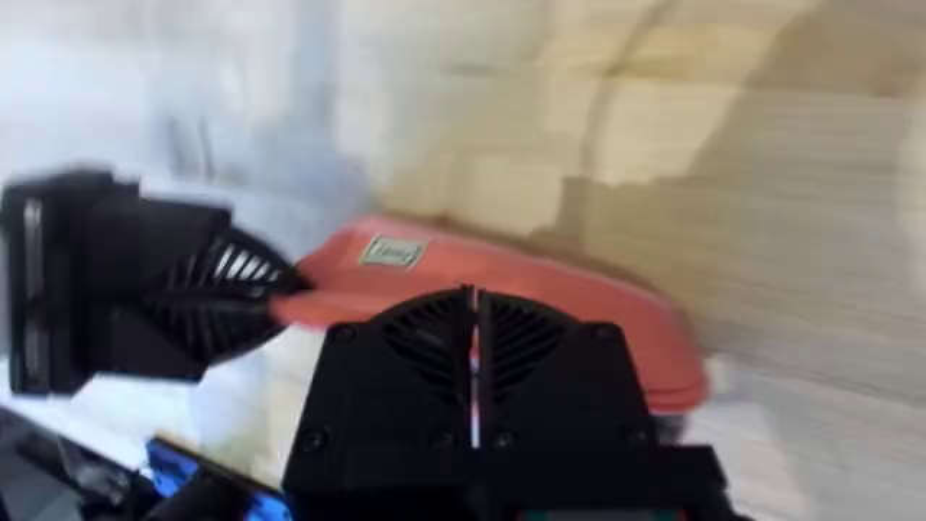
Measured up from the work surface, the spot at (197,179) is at 0.000 metres.
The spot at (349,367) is 0.203 metres above the work surface.
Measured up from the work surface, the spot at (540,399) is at 0.198 metres.
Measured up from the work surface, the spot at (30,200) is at 0.157 metres.
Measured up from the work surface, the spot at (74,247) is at 0.148 metres.
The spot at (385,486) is 0.227 metres above the work surface.
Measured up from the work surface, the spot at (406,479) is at 0.225 metres.
